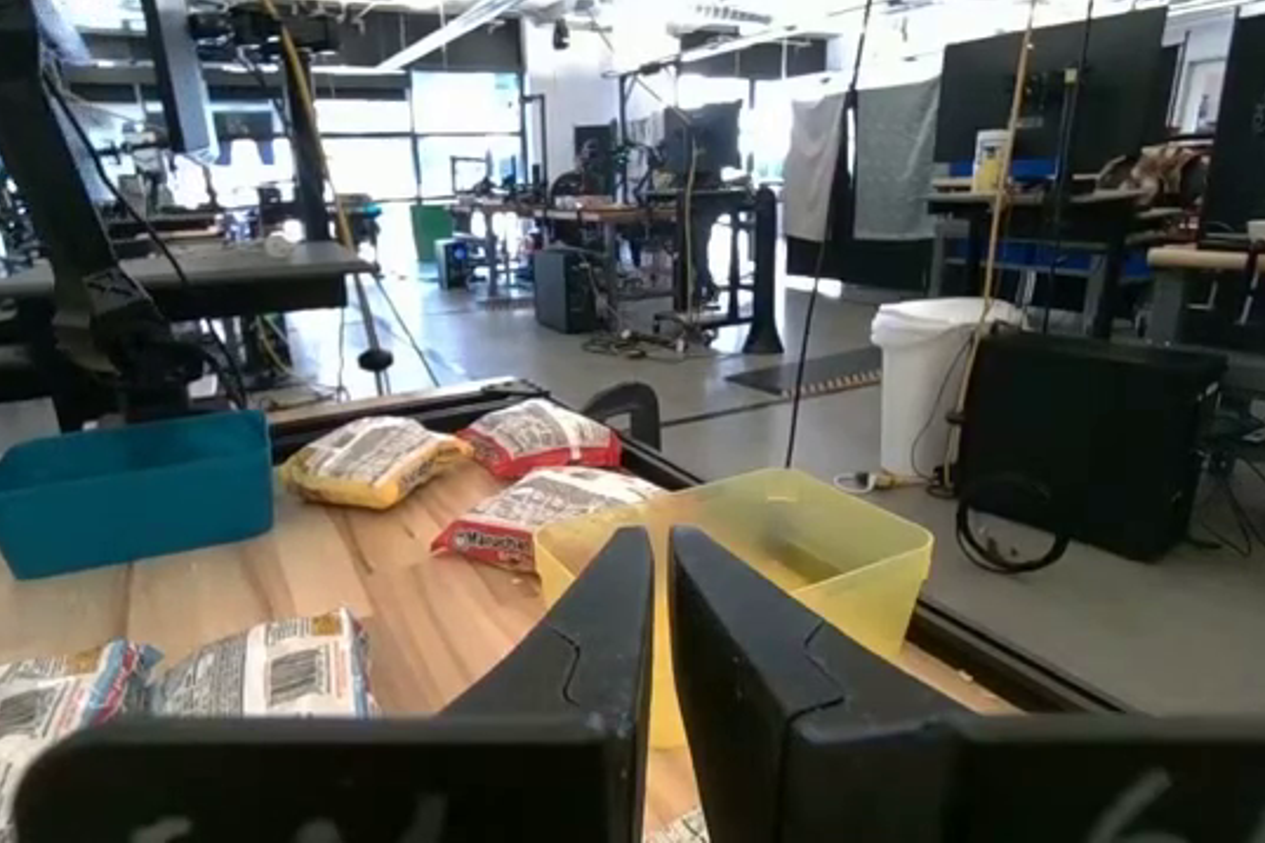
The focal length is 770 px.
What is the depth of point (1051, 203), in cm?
257.7
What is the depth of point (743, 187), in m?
4.858
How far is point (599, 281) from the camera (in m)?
5.692
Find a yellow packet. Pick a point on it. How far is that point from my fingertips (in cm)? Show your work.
Where the fingertips would meet: at (666, 556), depth ~ 10.9 cm
Yellow packet: at (380, 455), depth ~ 62.7 cm
Forward = object depth - fingertip depth = 62.7 - 10.9 = 51.8 cm
Right of the fingertips ~ -18.5 cm
Down from the fingertips ~ 0.6 cm
Total distance = sqrt(forward**2 + right**2 + down**2) = sqrt(51.8**2 + (-18.5)**2 + 0.6**2) = 55.0 cm
